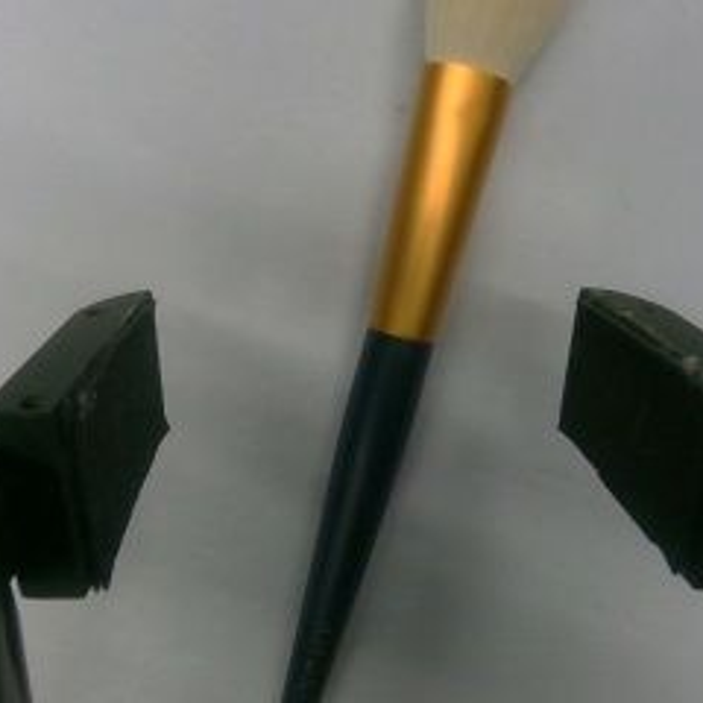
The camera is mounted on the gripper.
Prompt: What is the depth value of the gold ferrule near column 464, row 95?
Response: 10.4 centimeters

